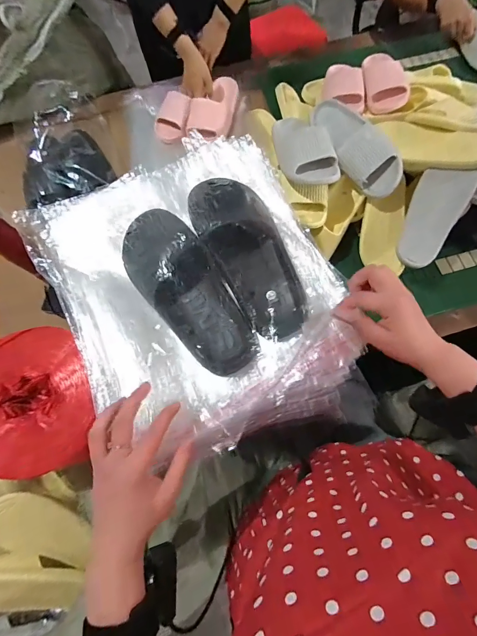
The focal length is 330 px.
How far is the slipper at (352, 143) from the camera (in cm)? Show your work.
Edge pixels: (318, 104), (396, 187)
Physical size parallel to the image plane ≈ 25.5 cm
Size in the image = √((396 − 318)² + (187 − 104)²) = 114 px
Distance = focal length × physical size ÷ size in the image = 330 × 25.5 ÷ 114 = 73.8 cm
